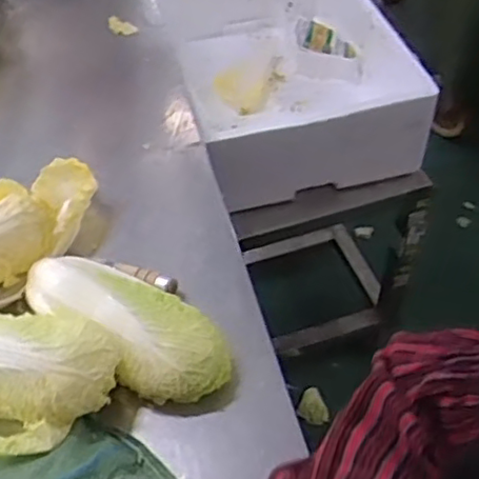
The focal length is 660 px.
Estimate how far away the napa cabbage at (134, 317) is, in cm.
72.1
